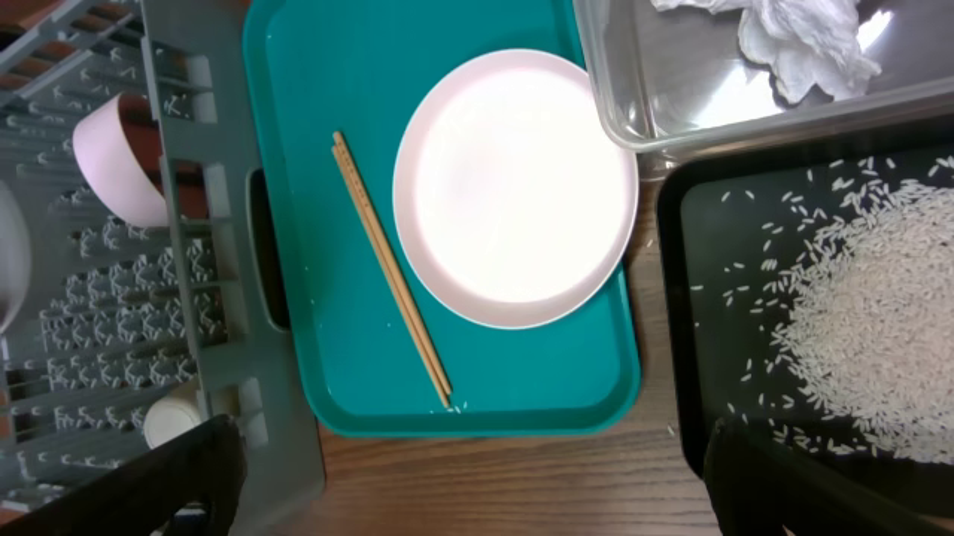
> How far left or right, up or down, and forward or back must the fingertips move to reach the tissue at (798, 37)?
155 mm to the right, 75 mm up, 184 mm forward
